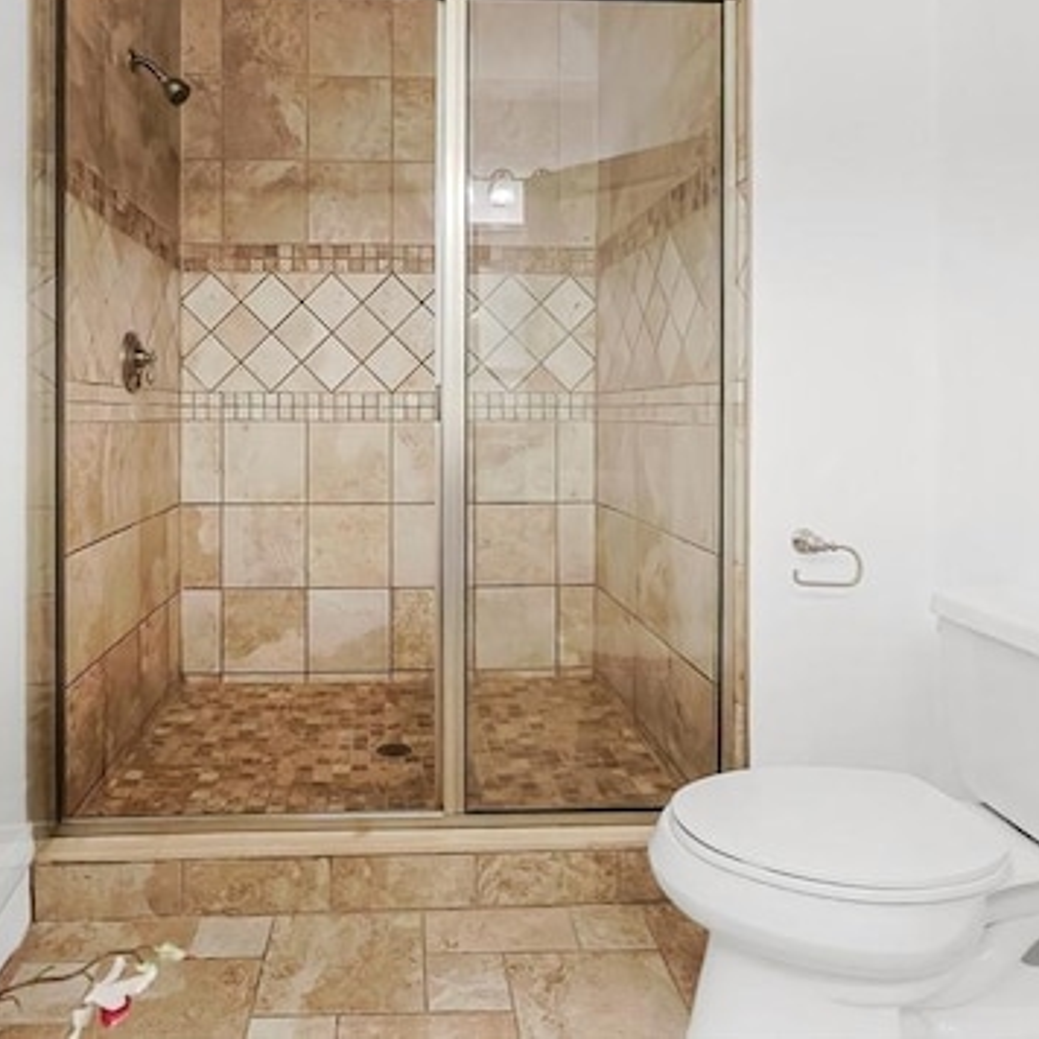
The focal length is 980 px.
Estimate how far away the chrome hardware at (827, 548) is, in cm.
189.4
